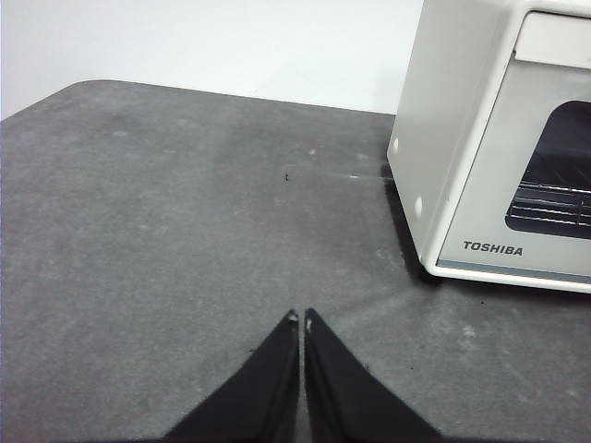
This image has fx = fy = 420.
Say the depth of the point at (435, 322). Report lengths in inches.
About 11.7in.
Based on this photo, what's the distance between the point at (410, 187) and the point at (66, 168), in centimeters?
About 33.7cm.
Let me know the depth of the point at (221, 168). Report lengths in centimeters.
About 46.1cm.
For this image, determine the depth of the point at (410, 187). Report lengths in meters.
About 0.355m.
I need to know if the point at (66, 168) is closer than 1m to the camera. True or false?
True.
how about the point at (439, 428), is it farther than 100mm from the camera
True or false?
True.
